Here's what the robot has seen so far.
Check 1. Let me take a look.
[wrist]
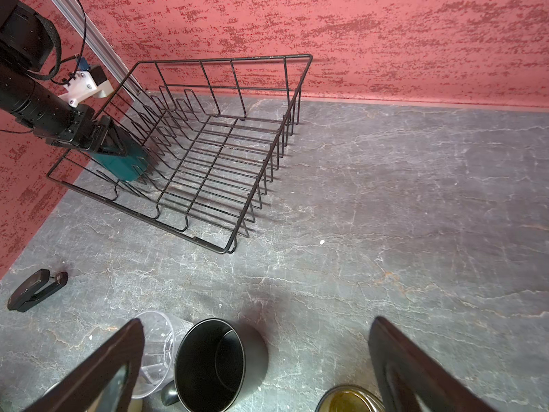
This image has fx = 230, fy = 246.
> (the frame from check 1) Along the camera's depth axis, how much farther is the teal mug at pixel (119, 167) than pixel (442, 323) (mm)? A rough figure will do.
151 millimeters
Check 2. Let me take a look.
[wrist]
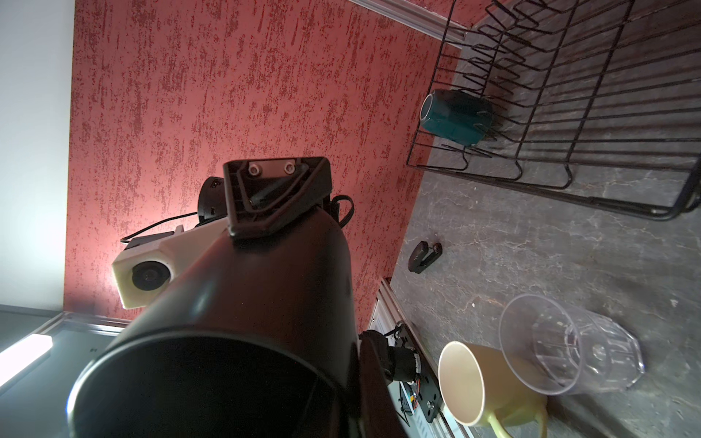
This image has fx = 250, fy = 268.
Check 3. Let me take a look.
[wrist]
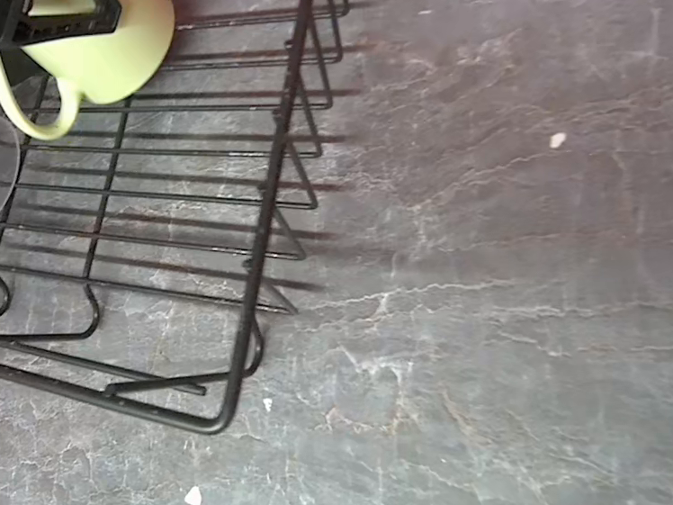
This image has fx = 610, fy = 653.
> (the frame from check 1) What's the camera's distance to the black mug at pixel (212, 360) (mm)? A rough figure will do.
311 millimeters
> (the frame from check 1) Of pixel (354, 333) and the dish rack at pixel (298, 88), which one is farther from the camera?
the dish rack at pixel (298, 88)
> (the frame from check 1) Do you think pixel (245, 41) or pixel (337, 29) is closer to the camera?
pixel (337, 29)
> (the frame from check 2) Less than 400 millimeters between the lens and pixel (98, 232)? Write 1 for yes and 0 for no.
0
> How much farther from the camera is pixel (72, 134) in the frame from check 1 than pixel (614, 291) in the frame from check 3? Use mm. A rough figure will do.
63 millimeters
